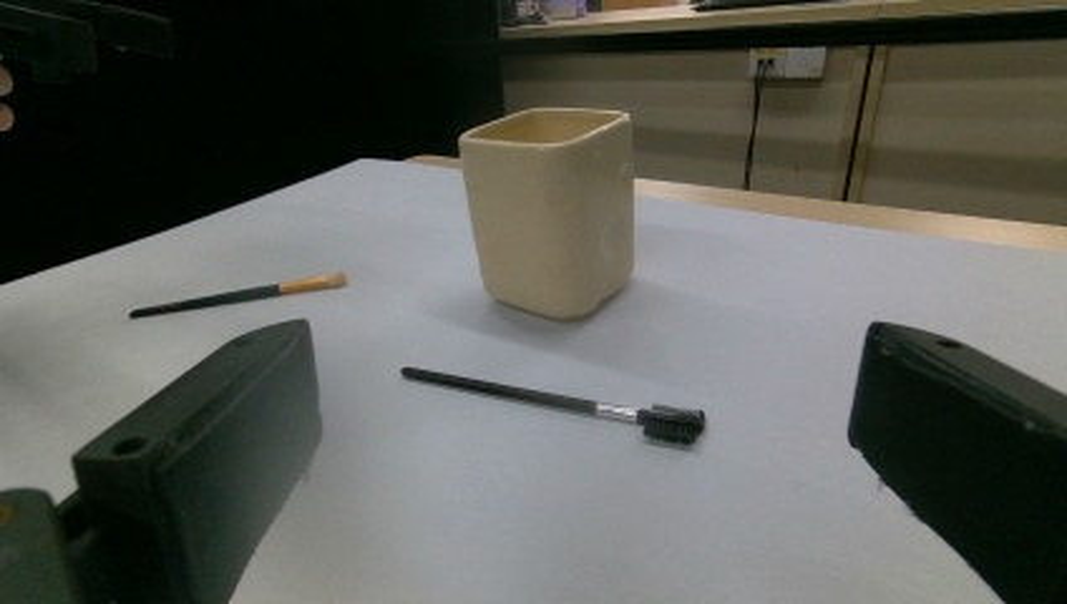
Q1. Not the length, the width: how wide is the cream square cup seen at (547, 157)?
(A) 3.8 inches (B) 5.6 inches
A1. A

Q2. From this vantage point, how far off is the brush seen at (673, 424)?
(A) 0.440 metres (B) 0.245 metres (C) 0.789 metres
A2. B

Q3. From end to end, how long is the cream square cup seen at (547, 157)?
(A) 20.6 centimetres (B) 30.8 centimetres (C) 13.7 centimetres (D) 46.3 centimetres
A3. C

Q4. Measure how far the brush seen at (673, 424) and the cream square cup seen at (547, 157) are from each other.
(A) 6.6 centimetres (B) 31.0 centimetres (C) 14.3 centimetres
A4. C

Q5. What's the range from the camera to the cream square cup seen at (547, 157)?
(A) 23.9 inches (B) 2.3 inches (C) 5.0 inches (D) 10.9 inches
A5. D

